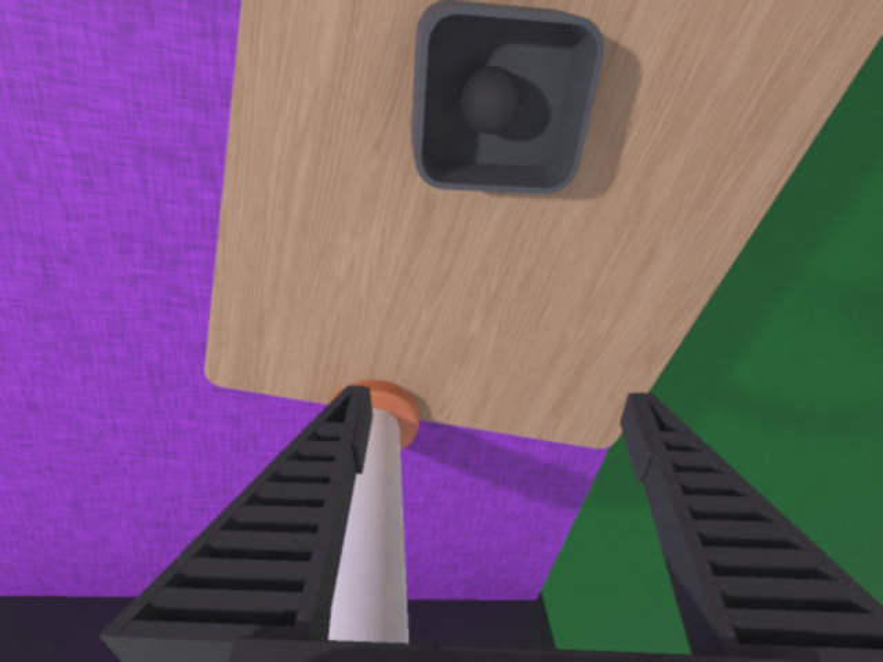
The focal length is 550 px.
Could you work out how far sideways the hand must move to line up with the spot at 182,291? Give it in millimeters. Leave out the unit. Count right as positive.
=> -243
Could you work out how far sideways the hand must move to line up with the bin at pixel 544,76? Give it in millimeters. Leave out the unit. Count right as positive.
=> +47
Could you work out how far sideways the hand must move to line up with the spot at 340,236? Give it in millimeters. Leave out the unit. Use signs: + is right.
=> -108
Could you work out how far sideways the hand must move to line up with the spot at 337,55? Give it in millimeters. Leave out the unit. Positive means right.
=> -97
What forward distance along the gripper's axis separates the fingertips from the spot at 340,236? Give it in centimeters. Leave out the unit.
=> 29
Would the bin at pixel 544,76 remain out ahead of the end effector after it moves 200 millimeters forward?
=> Yes
